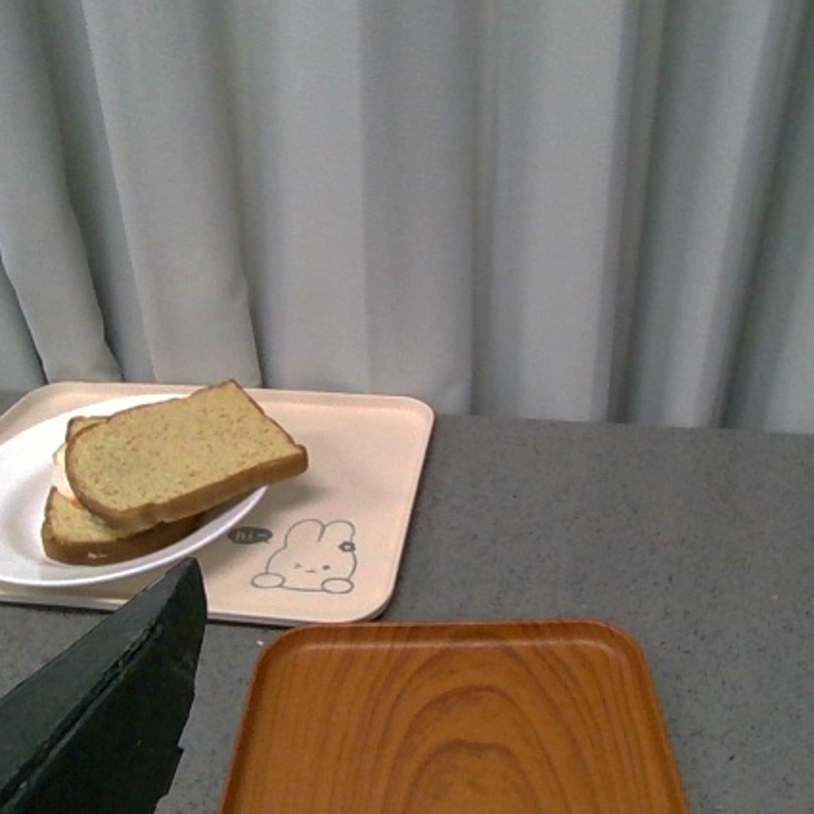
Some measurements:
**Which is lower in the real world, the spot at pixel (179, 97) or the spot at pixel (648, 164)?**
the spot at pixel (648, 164)

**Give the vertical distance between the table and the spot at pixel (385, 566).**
roughly 0.0 in

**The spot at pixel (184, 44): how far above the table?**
roughly 12.3 in

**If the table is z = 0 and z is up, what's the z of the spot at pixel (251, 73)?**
roughly 11.4 in

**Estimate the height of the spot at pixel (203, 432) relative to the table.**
roughly 2.9 in

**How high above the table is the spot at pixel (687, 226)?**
roughly 6.9 in

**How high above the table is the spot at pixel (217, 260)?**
roughly 5.8 in

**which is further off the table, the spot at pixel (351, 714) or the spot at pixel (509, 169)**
the spot at pixel (509, 169)

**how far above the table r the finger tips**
roughly 11.4 in

